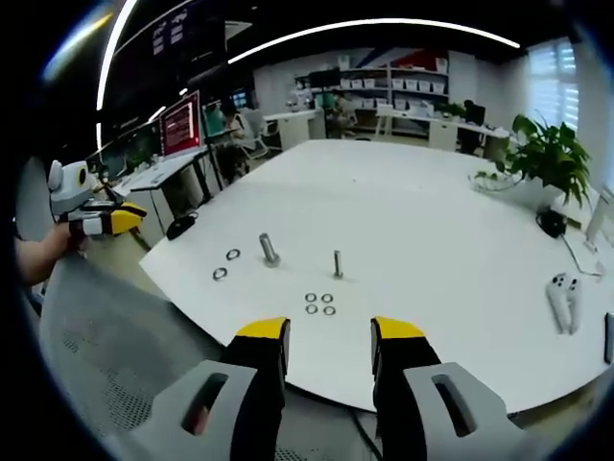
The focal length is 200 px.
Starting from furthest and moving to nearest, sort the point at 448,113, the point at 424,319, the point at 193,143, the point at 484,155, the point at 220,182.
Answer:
the point at 484,155 → the point at 448,113 → the point at 220,182 → the point at 193,143 → the point at 424,319

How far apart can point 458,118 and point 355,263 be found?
337.1cm

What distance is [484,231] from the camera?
393 mm

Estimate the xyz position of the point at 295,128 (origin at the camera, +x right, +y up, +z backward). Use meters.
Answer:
(-0.478, 1.858, -3.358)

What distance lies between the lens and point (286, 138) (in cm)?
348.7

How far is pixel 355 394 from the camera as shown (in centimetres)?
19.0

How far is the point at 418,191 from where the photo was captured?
574 mm

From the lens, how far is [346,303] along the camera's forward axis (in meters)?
0.306

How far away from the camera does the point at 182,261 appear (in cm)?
42.0

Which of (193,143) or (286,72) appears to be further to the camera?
(286,72)

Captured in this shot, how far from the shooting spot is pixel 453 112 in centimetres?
232.6

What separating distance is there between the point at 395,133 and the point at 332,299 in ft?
17.449

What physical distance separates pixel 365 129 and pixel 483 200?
16.064ft

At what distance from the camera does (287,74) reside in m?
4.528

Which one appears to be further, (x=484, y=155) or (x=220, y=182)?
(x=484, y=155)

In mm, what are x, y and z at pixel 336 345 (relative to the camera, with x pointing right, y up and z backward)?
(20, -160, -251)

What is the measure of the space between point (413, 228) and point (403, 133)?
5.071m
